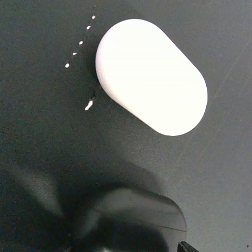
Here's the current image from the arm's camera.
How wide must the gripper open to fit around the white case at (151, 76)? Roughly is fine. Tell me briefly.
It measures about 0.04m.
